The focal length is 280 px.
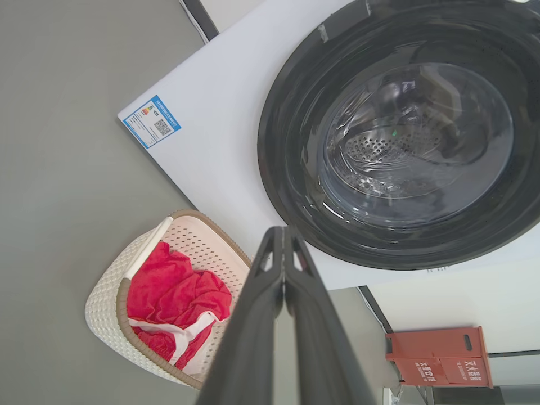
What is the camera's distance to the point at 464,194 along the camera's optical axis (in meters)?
0.469

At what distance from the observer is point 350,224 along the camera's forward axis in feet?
1.824

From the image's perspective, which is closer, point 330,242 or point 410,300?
point 330,242

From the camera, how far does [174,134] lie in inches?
20.98

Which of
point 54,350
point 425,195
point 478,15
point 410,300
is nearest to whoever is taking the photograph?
point 478,15

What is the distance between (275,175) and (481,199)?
0.364 meters

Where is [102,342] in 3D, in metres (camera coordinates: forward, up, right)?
(0.444, -0.221, -0.263)

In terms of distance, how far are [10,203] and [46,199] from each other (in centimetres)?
4.5

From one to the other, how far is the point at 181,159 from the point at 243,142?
0.491 feet

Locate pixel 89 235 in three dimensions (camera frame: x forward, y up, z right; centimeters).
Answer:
(47.3, -5.5, -30.2)

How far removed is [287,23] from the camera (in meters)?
0.364

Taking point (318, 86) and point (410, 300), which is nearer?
point (318, 86)

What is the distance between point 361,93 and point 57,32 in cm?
57.5

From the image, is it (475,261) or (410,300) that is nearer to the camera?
(475,261)

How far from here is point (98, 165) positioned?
1.692 feet

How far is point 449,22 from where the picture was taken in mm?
307

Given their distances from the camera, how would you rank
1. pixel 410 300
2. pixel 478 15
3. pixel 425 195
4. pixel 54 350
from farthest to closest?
pixel 410 300, pixel 425 195, pixel 54 350, pixel 478 15

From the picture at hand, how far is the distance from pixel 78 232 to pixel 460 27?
624mm

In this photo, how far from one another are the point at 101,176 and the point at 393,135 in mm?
530

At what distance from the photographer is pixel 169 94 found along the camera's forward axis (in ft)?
1.590

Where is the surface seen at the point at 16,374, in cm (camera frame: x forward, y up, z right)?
(35.5, -22.1, -32.6)

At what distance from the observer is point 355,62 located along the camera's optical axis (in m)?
0.366

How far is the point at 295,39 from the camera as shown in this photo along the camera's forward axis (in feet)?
1.221
